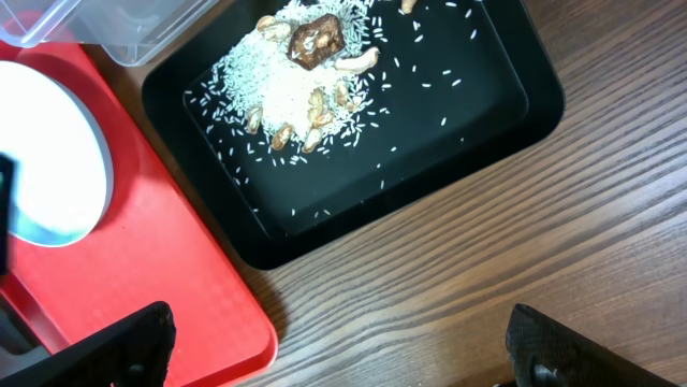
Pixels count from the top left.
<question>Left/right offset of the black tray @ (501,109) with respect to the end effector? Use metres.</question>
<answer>Right 0.119 metres</answer>
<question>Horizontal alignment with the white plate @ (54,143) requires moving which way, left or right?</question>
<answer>Left</answer>
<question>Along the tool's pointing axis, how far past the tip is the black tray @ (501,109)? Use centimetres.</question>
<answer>About 19.0 centimetres</answer>
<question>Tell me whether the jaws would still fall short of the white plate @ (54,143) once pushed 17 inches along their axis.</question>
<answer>No</answer>
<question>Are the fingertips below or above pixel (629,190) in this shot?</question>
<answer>Below</answer>
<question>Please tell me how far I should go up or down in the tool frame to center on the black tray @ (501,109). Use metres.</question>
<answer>Up 0.021 metres</answer>
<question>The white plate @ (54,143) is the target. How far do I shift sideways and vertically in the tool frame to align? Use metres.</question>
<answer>Left 0.291 metres, down 0.028 metres</answer>
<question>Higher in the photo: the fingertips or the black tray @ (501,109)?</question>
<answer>The black tray @ (501,109)</answer>
